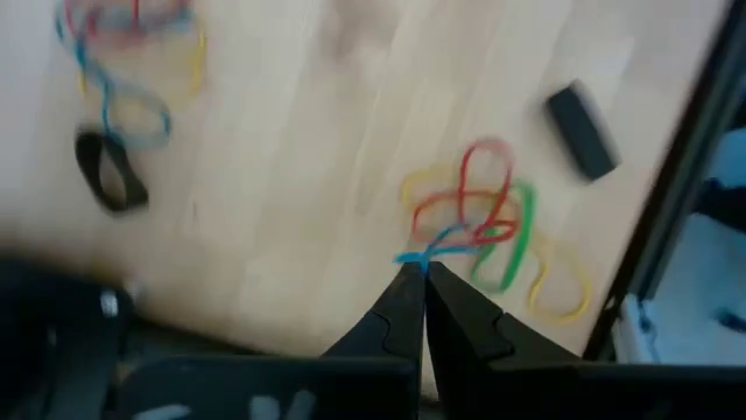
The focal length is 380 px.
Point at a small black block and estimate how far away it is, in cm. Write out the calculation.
Position in the image: (582, 132)
Endpoints: (558, 91), (601, 175)
Size in the image = sqrt((601 - 558)**2 + (175 - 91)**2) = 94 px
Actual size ~ 5.7 cm
Depth = focal length * actual size / size in the image = 380 * 5.7 / 94 = 23.0 cm
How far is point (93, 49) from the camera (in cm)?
21.5
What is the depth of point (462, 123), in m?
0.231
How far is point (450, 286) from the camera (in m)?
0.086
